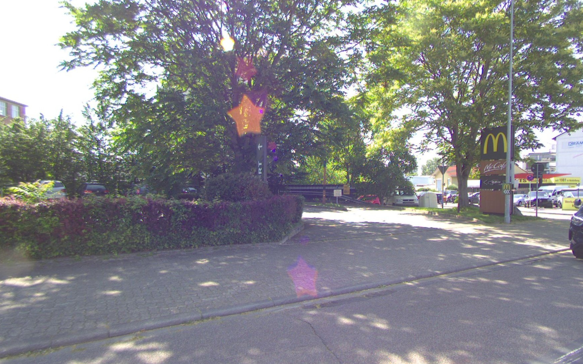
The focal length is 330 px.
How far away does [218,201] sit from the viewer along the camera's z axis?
768 centimetres

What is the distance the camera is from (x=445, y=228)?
12002 mm

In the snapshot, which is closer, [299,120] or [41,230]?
[41,230]

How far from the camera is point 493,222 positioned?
13.9 metres

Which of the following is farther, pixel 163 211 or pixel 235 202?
pixel 235 202

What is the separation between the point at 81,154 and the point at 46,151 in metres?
3.64

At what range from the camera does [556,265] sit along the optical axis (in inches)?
285

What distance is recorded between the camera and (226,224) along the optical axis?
25.4 feet

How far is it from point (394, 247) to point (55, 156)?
28498 mm

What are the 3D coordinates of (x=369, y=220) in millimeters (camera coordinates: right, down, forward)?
(3341, 1597, 13997)

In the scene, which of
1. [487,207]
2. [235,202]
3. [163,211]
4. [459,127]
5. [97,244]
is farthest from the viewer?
[459,127]

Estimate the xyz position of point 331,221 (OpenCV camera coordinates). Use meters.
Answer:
(1.62, 1.56, 13.38)

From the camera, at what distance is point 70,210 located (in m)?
6.03

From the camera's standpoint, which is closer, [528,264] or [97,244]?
[97,244]

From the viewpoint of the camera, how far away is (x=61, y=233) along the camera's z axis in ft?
19.5

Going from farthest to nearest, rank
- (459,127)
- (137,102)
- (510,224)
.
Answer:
(459,127)
(510,224)
(137,102)

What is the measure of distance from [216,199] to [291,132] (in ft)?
11.3

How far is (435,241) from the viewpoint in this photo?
9452 mm

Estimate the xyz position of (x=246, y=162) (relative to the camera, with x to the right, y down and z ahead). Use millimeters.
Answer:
(-1629, -682, 11921)

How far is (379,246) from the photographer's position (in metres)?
8.43

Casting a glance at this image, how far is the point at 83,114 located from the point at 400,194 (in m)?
25.6

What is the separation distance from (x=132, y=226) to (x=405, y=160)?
24.1 metres

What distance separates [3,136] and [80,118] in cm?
647
